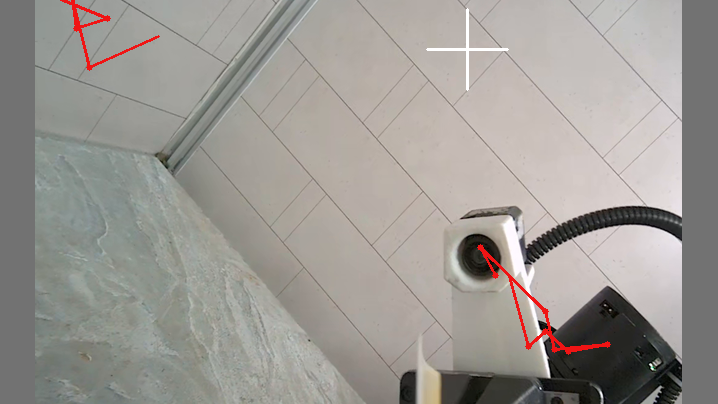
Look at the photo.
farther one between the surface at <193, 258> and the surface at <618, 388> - the surface at <193, 258>
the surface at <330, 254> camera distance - 776 mm
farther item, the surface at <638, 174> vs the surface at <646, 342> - the surface at <638, 174>
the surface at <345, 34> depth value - 781 mm
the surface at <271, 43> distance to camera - 800 mm
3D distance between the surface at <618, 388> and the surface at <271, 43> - 753 mm
